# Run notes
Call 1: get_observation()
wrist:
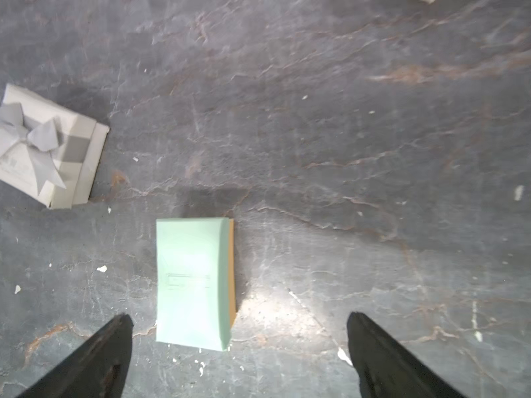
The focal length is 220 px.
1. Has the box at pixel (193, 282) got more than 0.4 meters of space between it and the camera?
No
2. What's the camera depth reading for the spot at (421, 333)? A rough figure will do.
0.17 meters
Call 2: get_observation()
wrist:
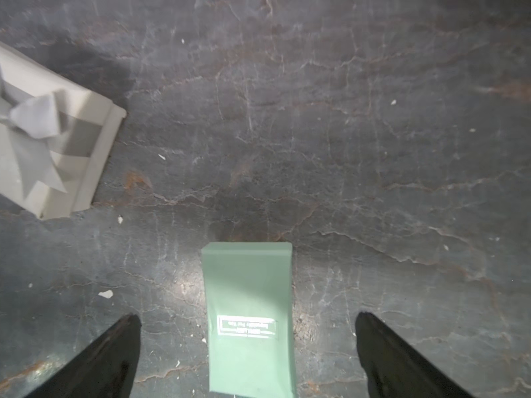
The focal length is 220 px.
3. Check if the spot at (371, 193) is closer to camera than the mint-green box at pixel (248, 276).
No
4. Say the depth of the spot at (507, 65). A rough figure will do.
0.14 meters
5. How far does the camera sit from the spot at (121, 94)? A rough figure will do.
0.15 meters
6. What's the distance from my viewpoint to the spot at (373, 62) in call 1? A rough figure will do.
0.16 meters
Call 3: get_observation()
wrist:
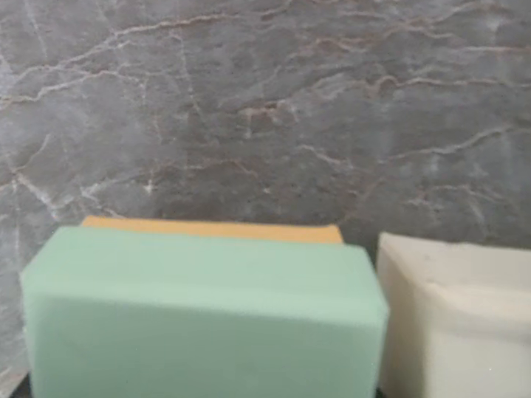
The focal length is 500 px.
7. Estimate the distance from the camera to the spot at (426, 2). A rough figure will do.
0.11 meters
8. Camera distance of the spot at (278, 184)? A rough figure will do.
0.12 meters
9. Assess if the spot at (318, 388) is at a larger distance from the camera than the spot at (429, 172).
No
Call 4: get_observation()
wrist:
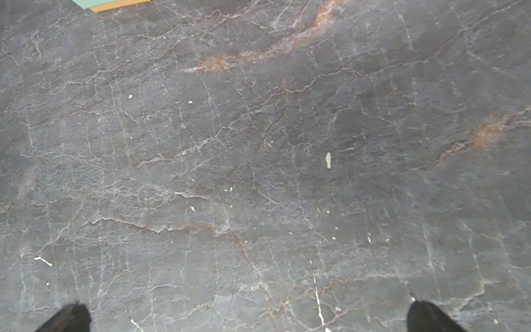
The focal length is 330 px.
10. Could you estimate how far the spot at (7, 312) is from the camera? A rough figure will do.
0.23 meters
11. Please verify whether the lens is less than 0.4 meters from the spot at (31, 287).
Yes
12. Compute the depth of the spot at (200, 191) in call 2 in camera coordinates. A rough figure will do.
0.15 meters
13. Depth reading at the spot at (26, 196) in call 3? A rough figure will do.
0.12 meters
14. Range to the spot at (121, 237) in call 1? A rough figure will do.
0.19 meters
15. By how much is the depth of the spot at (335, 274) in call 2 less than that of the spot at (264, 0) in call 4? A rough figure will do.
0.07 meters
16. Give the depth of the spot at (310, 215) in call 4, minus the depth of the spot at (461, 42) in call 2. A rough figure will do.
0.06 meters
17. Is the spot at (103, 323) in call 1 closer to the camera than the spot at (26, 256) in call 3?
No
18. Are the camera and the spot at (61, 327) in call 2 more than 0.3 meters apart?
No
